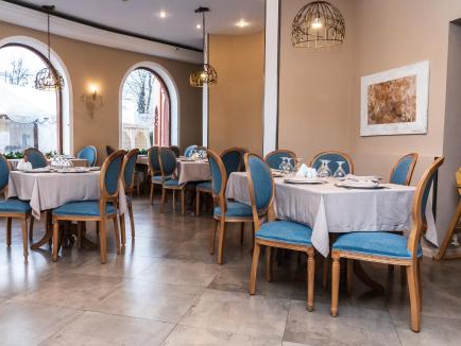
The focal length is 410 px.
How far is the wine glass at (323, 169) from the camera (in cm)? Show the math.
Edge pixels: (324, 159), (324, 177)
True size ≈ 15.0 cm
Size in pixels = 177 - 159 = 18 px
Distance = focal length × true size / size in pixels = 410 × 15.0 / 18 = 341.7 cm
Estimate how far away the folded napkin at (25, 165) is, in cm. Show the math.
Edge pixels: (16, 166), (32, 166)
True size ≈ 16.3 cm
Size in pixels = 32 - 16 = 16 px
Distance = focal length × true size / size in pixels = 410 × 16.3 / 16 = 417.7 cm
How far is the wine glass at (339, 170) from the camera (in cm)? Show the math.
Edge pixels: (339, 160), (339, 177)
True size ≈ 14.0 cm
Size in pixels = 177 - 160 = 17 px
Distance = focal length × true size / size in pixels = 410 × 14.0 / 17 = 337.6 cm
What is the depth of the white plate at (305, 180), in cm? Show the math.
Edge pixels: (283, 180), (326, 181)
True size ≈ 32.3 cm
Size in pixels = √((326 - 283)² + (181 - 180)²) = 43 px
Distance = focal length × true size / size in pixels = 410 × 32.3 / 43 = 308.0 cm
